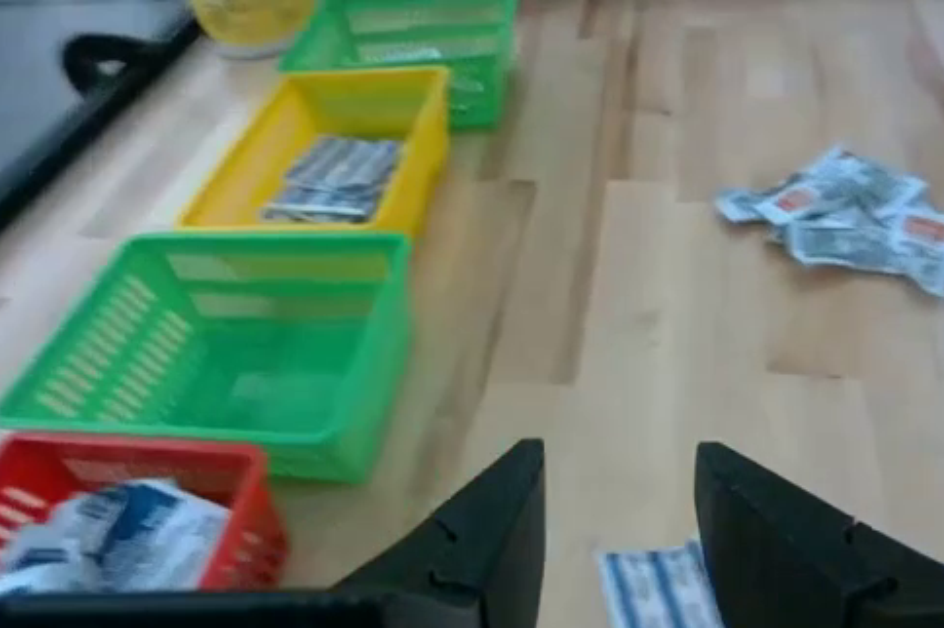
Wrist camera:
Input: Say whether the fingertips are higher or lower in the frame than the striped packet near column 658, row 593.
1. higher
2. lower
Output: 1. higher
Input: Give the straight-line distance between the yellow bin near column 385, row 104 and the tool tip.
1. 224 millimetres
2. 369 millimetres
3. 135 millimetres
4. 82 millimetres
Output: 2. 369 millimetres
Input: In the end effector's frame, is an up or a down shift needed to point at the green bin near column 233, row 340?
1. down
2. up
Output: 1. down
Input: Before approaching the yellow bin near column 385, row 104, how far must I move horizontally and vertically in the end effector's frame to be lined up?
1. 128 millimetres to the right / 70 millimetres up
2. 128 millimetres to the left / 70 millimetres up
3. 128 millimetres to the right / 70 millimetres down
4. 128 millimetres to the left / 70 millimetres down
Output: 2. 128 millimetres to the left / 70 millimetres up
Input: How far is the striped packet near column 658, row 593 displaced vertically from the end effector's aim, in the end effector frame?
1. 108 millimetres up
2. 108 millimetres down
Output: 2. 108 millimetres down
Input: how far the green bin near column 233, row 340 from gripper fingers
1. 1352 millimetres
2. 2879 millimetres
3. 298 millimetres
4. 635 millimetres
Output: 3. 298 millimetres
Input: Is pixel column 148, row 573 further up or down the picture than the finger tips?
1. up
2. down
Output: 2. down
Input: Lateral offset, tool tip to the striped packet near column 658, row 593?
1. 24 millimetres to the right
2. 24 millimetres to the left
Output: 1. 24 millimetres to the right
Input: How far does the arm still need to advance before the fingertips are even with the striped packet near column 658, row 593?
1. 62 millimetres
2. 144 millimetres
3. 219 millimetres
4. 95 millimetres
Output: 4. 95 millimetres
